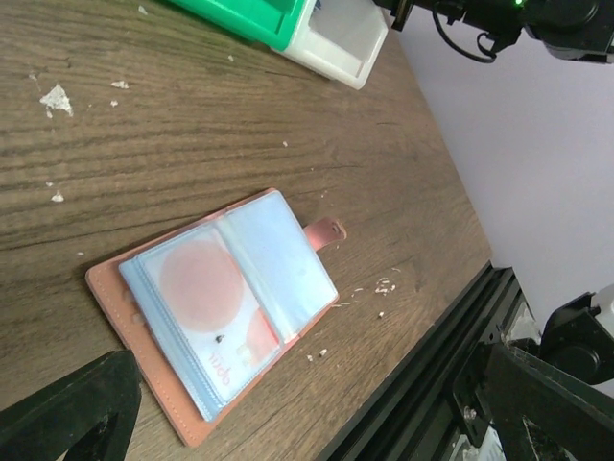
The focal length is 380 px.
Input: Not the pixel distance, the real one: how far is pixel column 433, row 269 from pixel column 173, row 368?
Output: ~35.3 centimetres
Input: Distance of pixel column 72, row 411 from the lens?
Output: Roughly 6.9 centimetres.
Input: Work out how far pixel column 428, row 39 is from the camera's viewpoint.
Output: Roughly 70.8 centimetres.
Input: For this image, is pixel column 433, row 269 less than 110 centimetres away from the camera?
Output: yes
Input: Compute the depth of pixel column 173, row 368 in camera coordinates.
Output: About 19.2 centimetres.
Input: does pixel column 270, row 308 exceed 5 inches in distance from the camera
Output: yes
